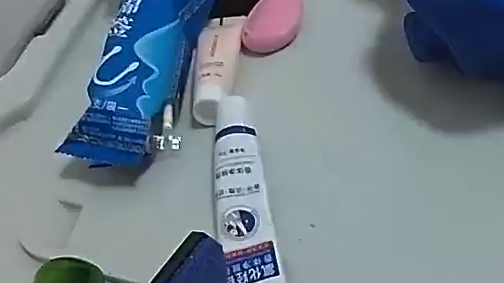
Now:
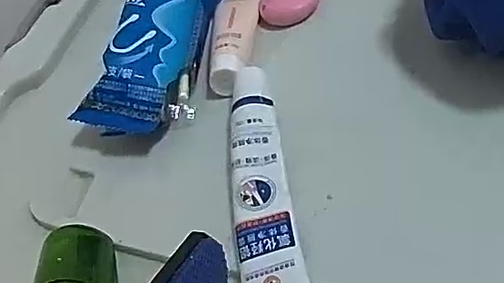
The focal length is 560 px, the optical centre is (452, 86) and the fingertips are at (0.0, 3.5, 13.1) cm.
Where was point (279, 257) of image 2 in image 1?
out of view
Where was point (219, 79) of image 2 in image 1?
[202, 109]
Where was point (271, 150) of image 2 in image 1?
[254, 180]
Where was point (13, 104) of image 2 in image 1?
[2, 136]
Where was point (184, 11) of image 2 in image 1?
[167, 41]
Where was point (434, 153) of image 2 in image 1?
[416, 178]
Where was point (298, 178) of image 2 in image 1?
[281, 208]
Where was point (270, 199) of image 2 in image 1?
[253, 229]
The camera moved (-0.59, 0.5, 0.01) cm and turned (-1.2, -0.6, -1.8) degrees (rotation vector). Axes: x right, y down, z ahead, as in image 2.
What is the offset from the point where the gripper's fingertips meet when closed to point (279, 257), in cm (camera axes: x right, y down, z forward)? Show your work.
In image 1: out of view, so can't triangulate
Depth ~ 18.1 cm
Right of the camera ~ -6.0 cm
Down from the camera ~ 5.9 cm
From the fingertips = (right, down, depth) - fingertips = (-6.0, 5.9, 18.1) - (0.0, 3.5, 13.1) = (-6.0, 2.4, 5.0) cm
Between the fingers? no
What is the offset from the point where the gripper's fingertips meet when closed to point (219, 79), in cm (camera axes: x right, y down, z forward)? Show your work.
In image 1: (202, 109)
Lens distortion: too large to triangulate
Depth ~ 23.9 cm
Right of the camera ~ -10.6 cm
Down from the camera ~ -0.3 cm
From the fingertips = (right, down, depth) - fingertips = (-10.6, -0.3, 23.9) - (0.0, 3.5, 13.1) = (-10.6, -3.8, 10.8) cm
Between the fingers? no
